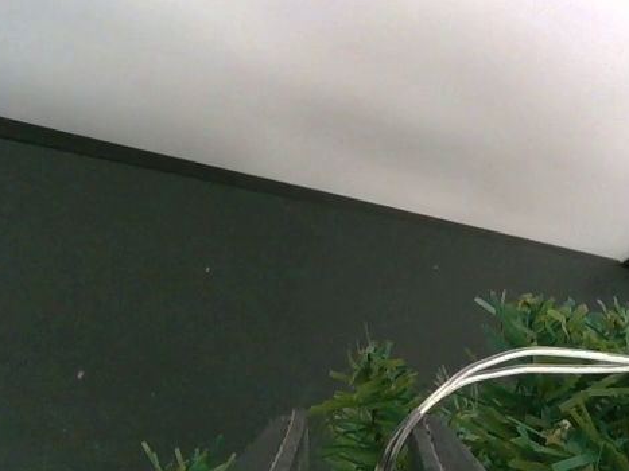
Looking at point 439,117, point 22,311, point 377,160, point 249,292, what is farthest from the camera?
point 377,160

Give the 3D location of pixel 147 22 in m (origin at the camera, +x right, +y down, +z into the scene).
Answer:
(-0.123, -0.158, 0.408)

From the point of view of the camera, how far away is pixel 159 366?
382 mm

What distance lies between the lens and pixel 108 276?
1.322ft

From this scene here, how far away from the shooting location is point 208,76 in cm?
45.6

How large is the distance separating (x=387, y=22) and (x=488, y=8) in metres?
0.085

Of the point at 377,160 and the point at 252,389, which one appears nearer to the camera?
the point at 252,389

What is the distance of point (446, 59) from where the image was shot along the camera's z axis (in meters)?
0.471

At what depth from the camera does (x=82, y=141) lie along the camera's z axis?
46.8 cm

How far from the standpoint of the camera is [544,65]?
49.1 cm

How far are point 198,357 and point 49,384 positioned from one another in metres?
0.100

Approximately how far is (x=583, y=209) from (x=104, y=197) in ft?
2.040

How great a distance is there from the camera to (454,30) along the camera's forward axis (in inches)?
17.54

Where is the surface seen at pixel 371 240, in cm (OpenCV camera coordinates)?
(6.1, 0.5, 56.8)

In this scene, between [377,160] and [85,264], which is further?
[377,160]

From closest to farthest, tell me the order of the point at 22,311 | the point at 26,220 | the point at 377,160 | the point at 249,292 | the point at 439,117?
the point at 22,311 → the point at 26,220 → the point at 249,292 → the point at 439,117 → the point at 377,160

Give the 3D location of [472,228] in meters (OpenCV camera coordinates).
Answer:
(0.207, -0.010, 0.682)

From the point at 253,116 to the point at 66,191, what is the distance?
173 mm

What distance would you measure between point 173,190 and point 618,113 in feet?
1.566

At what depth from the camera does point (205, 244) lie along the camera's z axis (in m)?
0.461

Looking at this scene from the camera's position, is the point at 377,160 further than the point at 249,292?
Yes

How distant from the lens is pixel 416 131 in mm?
545

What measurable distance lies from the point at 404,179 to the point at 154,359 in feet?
1.153
